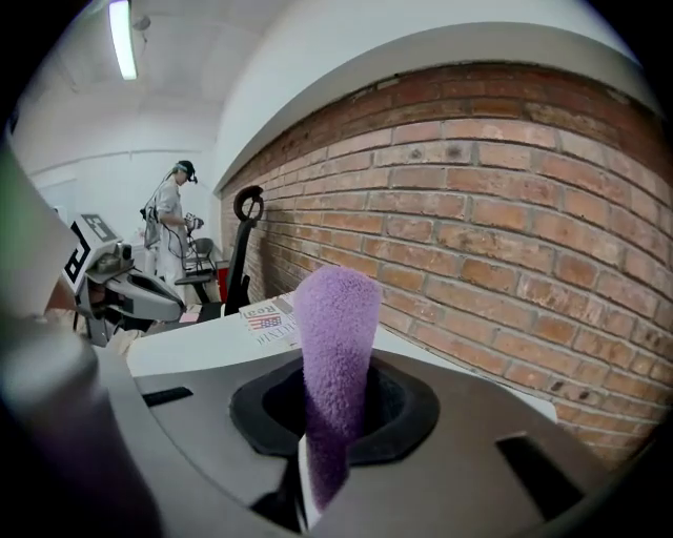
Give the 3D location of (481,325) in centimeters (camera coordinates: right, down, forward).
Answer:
(30.1, 12.1, 25.6)

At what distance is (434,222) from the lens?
0.303m

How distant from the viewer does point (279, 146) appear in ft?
2.294

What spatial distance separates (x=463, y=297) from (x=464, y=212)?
17.5cm

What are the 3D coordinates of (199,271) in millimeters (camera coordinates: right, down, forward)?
(-2277, 68, 2129)

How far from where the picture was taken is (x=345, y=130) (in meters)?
0.416

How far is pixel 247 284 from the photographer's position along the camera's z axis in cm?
78.9

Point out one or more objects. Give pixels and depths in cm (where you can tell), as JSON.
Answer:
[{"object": "person", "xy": [174, 220]}, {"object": "cloth", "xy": [337, 346], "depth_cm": 6.1}]

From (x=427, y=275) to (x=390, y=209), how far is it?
181 mm

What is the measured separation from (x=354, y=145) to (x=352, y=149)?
14 millimetres

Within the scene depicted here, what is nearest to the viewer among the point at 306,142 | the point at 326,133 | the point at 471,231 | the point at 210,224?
the point at 471,231

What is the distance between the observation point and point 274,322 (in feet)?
1.161

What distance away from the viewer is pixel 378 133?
34.9 centimetres

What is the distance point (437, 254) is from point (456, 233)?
59mm

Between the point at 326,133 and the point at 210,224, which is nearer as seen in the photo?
the point at 326,133

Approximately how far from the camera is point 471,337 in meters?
0.270

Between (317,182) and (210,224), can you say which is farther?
(210,224)

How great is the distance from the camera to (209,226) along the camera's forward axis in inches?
89.14
